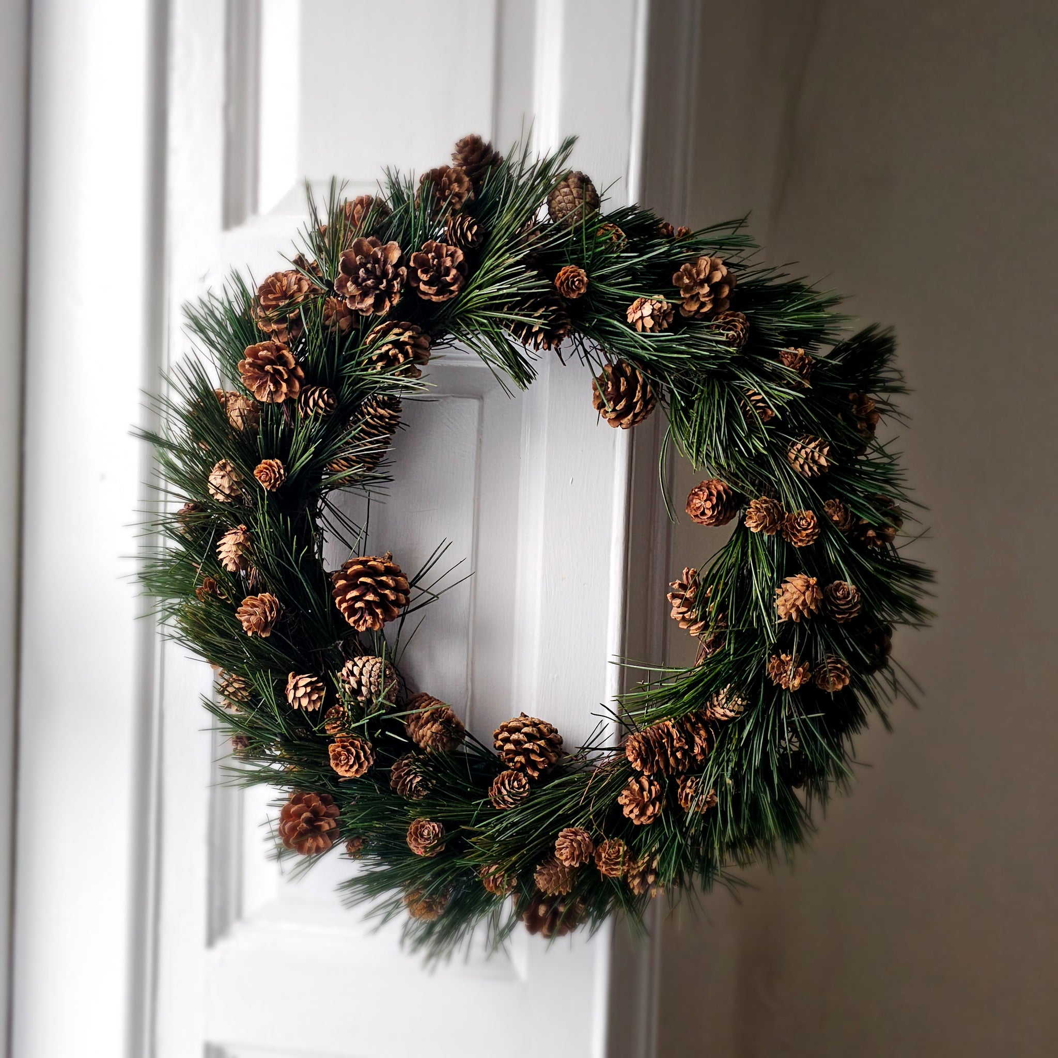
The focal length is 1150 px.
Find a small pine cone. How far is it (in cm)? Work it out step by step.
Location: (370, 276)
Edges: (363, 315), (378, 240)
Size in pixels = √((378 − 363)² + (315 − 240)²) = 76 px
Physical size ≈ 4.1 cm
Depth = focal length × physical size ÷ size in pixels = 1150 × 4.1 ÷ 76 = 62.0 cm
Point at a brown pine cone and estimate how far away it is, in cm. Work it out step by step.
Location: (370, 591)
Edges: (348, 621), (392, 557)
Size in pixels = √((392 − 348)² + (621 − 557)²) = 78 px
Physical size ≈ 4.3 cm
Depth = focal length × physical size ÷ size in pixels = 1150 × 4.3 ÷ 78 = 63.4 cm
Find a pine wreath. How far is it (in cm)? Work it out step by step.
Location: (351, 615)
Edges: (307, 228), (764, 856)
Size in pixels = √((764 − 307)² + (856 − 228)²) = 777 px
Physical size ≈ 43.1 cm
Depth = focal length × physical size ÷ size in pixels = 1150 × 43.1 ÷ 777 = 63.8 cm
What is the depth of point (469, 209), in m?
0.642
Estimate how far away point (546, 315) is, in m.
0.623
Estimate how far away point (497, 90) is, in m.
0.710
